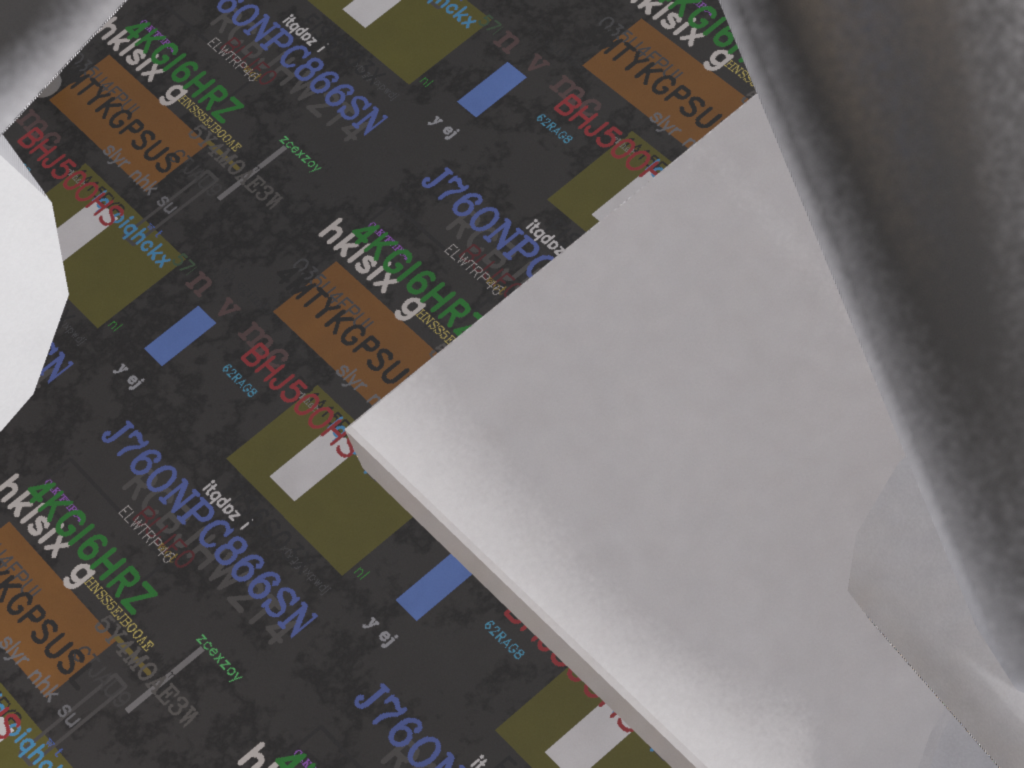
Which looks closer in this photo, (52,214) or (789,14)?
(789,14)

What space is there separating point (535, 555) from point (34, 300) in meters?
0.412

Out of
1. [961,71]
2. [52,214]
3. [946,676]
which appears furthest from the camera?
[946,676]

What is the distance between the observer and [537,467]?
888mm

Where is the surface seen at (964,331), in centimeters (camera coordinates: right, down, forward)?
(7.7, -0.9, 46.5)

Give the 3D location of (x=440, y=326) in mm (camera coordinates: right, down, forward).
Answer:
(-53, -43, 2033)

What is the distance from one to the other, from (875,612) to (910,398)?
0.176 metres

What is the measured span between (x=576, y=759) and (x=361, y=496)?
272mm

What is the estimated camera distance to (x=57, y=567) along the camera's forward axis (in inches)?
78.07

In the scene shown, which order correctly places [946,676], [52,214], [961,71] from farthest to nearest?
1. [946,676]
2. [52,214]
3. [961,71]

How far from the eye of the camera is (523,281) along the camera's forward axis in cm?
204.0

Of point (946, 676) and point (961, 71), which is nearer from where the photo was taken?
point (961, 71)

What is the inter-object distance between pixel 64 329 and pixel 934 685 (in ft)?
4.973

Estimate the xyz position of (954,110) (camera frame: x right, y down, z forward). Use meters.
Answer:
(0.066, -0.041, 0.405)

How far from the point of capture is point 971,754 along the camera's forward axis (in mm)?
764

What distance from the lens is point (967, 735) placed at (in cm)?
76.7

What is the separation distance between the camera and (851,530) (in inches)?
33.52

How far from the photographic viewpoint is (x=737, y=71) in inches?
83.07

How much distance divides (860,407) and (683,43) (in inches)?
50.82

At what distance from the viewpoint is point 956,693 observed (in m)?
0.652

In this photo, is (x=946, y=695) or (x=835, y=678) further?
(x=835, y=678)

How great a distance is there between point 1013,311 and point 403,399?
474 millimetres

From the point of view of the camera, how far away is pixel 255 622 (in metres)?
1.923
